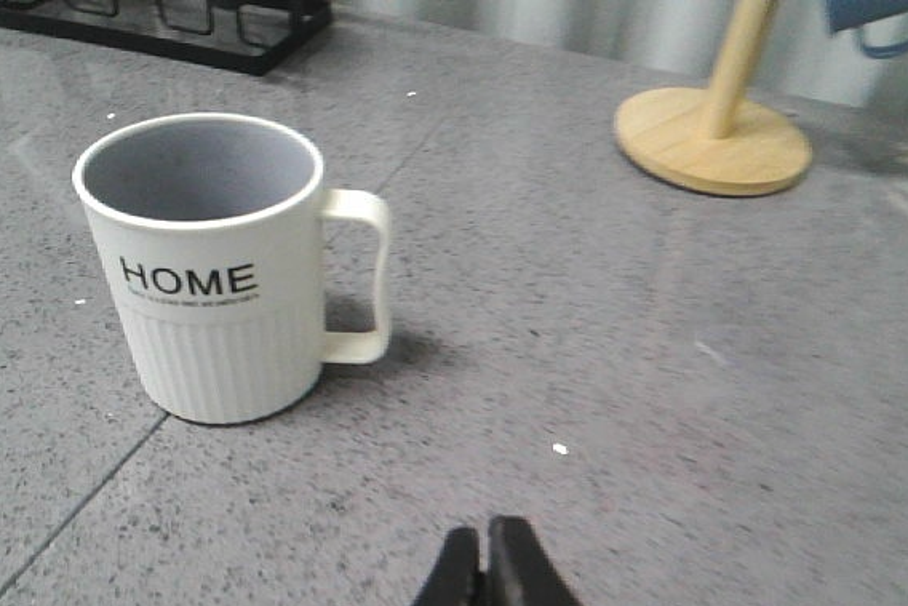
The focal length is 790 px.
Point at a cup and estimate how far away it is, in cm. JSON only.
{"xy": [208, 203], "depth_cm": 31.6}
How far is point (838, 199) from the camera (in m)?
0.50
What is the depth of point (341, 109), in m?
0.54
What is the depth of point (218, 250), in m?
0.26
